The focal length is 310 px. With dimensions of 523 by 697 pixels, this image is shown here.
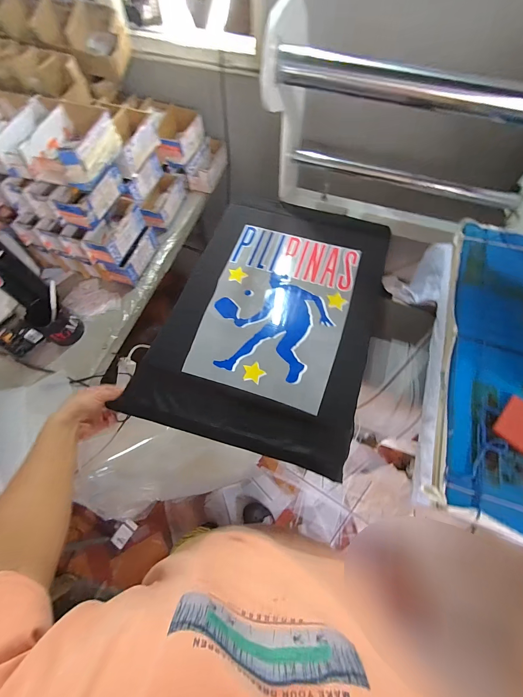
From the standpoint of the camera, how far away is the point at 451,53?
0.657m

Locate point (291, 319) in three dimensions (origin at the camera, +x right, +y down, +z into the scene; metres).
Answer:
(0.064, -0.062, 0.639)

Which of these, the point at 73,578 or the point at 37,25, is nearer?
the point at 37,25

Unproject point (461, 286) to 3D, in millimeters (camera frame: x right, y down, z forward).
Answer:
(410, -129, 626)

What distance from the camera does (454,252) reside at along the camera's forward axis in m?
0.693

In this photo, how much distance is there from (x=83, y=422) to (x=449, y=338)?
0.677m

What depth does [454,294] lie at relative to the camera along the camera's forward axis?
2.078ft

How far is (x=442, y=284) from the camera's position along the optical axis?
0.711 meters

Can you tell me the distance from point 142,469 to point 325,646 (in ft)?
2.841

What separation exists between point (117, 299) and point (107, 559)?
1057 mm

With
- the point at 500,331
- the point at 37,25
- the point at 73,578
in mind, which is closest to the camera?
the point at 500,331

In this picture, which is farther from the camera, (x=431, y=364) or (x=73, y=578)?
(x=73, y=578)

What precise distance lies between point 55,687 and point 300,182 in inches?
41.71

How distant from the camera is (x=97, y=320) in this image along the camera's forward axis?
802mm

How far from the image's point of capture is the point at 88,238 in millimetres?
718

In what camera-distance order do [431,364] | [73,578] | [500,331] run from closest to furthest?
1. [500,331]
2. [431,364]
3. [73,578]

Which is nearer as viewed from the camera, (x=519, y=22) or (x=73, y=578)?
(x=519, y=22)

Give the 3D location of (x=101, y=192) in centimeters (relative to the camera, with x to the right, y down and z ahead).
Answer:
(-36.0, -35.4, 69.5)

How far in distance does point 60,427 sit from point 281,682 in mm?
437

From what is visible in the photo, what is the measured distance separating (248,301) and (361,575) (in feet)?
3.878

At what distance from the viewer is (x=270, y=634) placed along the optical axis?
0.816 ft

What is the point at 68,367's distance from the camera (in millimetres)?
740

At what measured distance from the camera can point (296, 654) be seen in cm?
22.9
